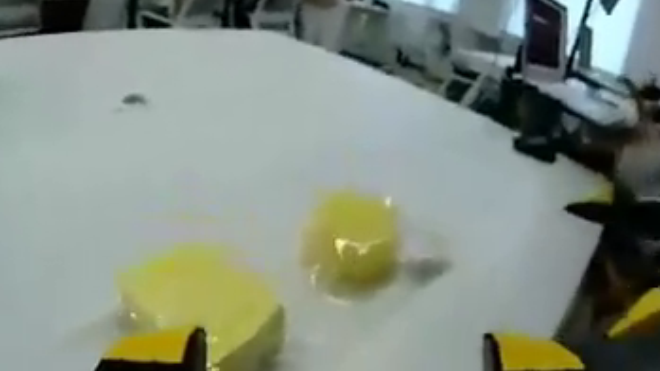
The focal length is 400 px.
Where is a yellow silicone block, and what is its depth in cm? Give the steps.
Position in the image: (352, 237)
Opposite edges: (303, 239), (399, 239)
Size in pixels = 399 - 303 = 96 px
True size ~ 7.8 cm
Distance = focal length * true size / size in pixels = 400 * 7.8 / 96 = 32.5 cm
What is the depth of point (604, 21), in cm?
354.8
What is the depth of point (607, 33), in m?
3.55
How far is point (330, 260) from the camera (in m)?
0.30
